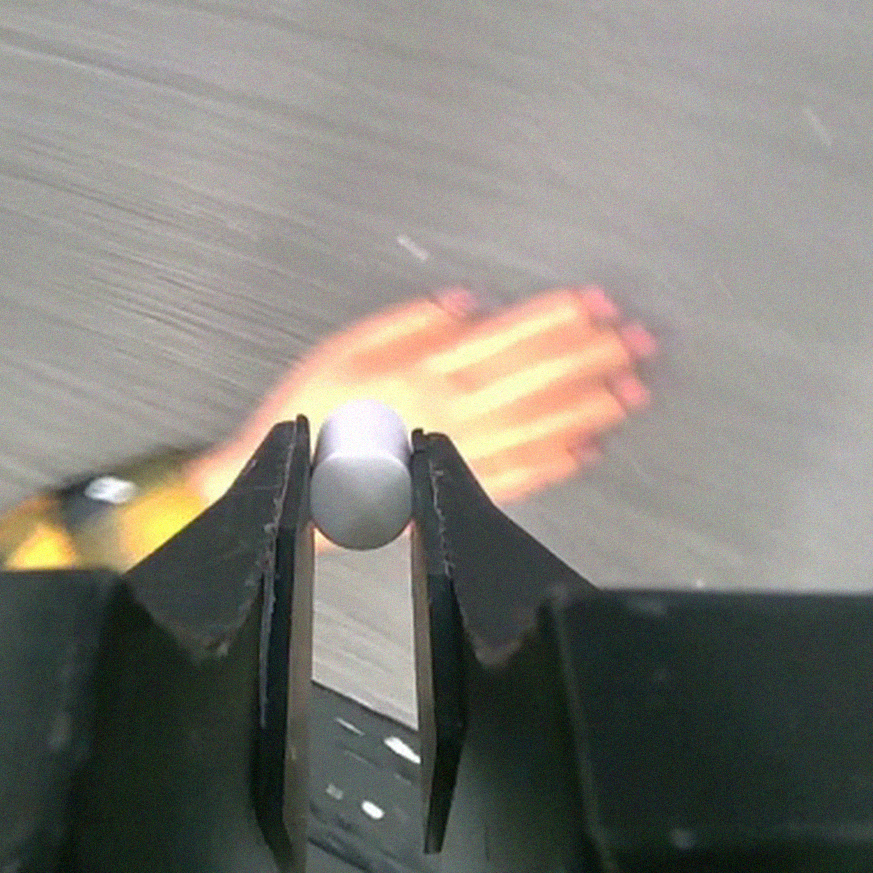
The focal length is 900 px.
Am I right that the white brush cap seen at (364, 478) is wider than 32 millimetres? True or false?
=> False.
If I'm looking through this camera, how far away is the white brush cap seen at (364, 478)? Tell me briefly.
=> 124 millimetres, roughly.
